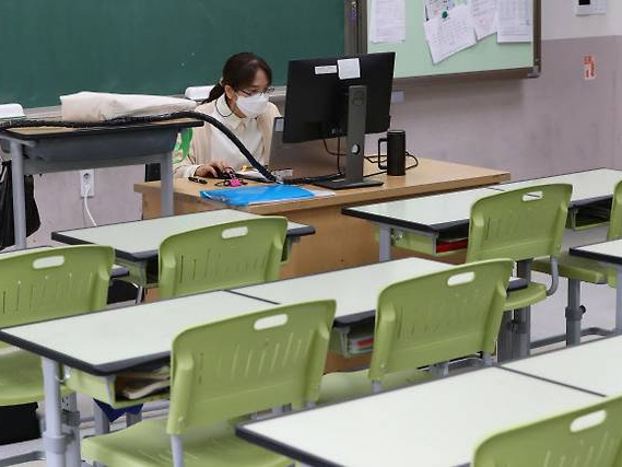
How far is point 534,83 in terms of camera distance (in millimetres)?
13190

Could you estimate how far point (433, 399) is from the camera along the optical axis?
4.03 m

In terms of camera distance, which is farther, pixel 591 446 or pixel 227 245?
pixel 227 245

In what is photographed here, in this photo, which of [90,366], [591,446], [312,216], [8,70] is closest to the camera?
[591,446]

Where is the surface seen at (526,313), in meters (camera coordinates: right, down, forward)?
(0.76, 0.28, 7.58)

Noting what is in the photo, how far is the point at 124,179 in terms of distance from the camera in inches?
418

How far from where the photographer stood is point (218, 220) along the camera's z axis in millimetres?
7273

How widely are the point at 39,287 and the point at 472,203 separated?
1682mm

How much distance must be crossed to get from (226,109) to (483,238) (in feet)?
7.69

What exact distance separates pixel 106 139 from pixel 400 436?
397 cm

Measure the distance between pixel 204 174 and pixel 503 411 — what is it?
4702mm

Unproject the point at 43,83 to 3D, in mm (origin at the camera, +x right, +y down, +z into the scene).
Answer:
(-1236, -691, 9926)

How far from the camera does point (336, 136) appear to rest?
8.44 meters

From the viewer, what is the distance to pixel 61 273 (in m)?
5.76

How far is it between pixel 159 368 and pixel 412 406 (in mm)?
880

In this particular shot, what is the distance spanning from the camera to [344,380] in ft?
18.8

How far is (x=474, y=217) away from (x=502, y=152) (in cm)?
630

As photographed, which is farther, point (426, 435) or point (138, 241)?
point (138, 241)

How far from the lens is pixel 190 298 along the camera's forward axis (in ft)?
17.9

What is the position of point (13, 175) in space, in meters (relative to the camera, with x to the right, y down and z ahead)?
(-1.02, -0.20, 7.39)

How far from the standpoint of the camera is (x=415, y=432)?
3.74 m

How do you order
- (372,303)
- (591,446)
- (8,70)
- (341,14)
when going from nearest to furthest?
(591,446), (372,303), (8,70), (341,14)

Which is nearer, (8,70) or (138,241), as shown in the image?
(138,241)
